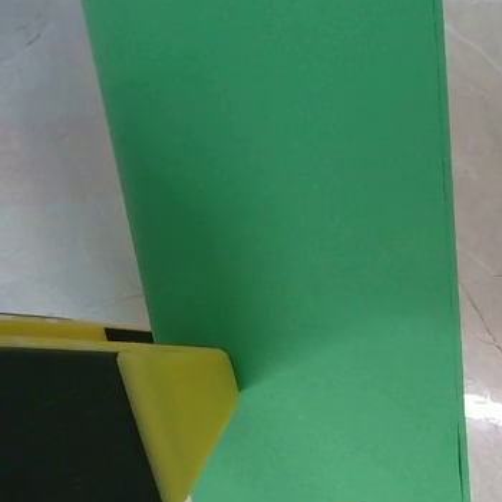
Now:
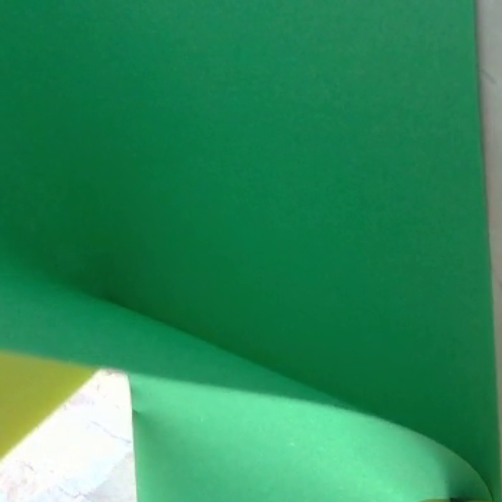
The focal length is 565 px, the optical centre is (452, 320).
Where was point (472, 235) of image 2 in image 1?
[433, 235]
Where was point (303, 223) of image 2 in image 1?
[333, 235]
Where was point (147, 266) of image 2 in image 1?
[221, 275]
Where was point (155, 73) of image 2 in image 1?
[245, 151]
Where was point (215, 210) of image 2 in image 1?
[275, 232]
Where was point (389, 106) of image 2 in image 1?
[386, 165]
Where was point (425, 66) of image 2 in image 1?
[406, 143]
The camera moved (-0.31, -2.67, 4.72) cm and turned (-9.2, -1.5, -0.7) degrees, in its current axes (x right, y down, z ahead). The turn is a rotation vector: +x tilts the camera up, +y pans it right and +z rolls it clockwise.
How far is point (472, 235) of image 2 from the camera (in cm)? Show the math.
Match in image 1: (433, 235)
Lens distortion: small
With the camera's turn undone = (433, 235) rotated by (9.2, 1.5, 0.7) degrees = (449, 139)
Shift in y = 139 − 235 = -96 px
Pixels from centre = 139 − 320 = -181 px
Depth = (focal length × move down − pixels from centre × move ahead) ÷ shift = (565 × (-2.67) − (-181) × 4.72) ÷ (-96) = (-1508.55 − (-854.32)) ÷ (-96) = -654.23 ÷ (-96) = 6.8 cm
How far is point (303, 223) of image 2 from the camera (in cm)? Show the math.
Match in image 1: (333, 235)
Lens distortion: small
With the camera's turn undone = (333, 235) rotated by (9.2, 1.5, 0.7) degrees = (346, 138)
Shift in y = 138 − 223 = -85 px
Pixels from centre = 138 − 320 = -182 px
Depth = (focal length × move down − pixels from centre × move ahead) ÷ shift = (565 × (-2.67) − (-182) × 4.72) ÷ (-85) = (-1508.55 − (-859.04)) ÷ (-85) = -649.51 ÷ (-85) = 7.6 cm
